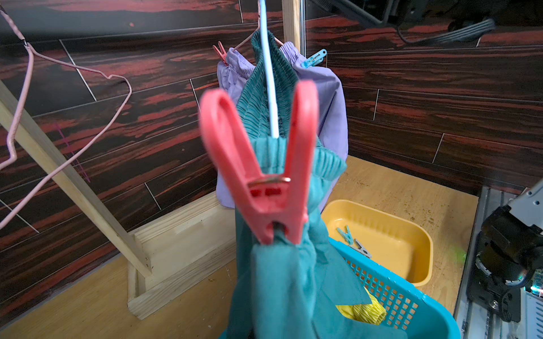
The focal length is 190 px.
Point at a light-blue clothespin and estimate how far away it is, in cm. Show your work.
Location: (315, 59)
Endpoints: (302, 67), (327, 52)
Span in the image = √((327 - 302)² + (67 - 52)²) = 29 px
Real span ≈ 6.0 cm
Depth = focal length × real span / span in the image = 190 × 6.0 / 29 = 39.3 cm
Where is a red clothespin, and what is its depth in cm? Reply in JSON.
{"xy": [221, 54], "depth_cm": 51.3}
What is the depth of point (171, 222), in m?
0.583
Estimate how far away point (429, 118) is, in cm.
61.9
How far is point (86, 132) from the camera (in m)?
0.440
